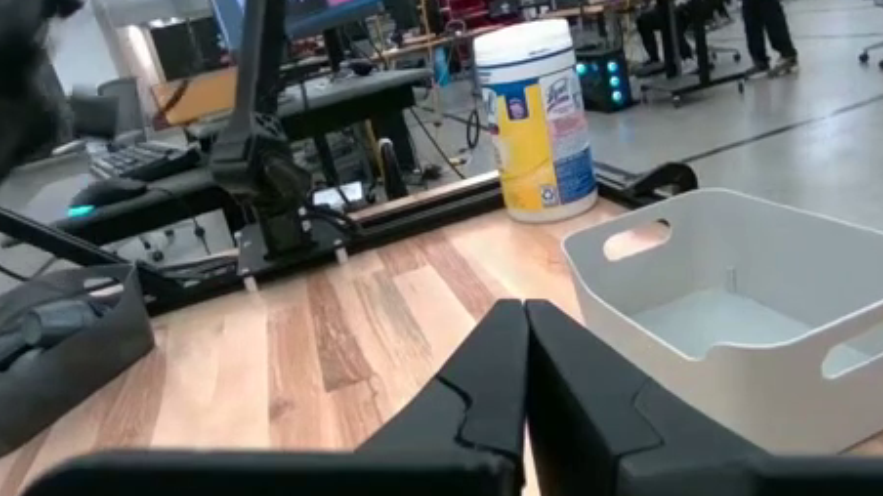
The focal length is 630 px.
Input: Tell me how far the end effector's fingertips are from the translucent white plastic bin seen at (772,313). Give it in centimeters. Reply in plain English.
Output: Estimated at 39.0 cm.
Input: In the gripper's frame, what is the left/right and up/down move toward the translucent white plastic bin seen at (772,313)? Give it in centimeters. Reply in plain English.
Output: You'd move 20.4 cm right and 16.2 cm down.
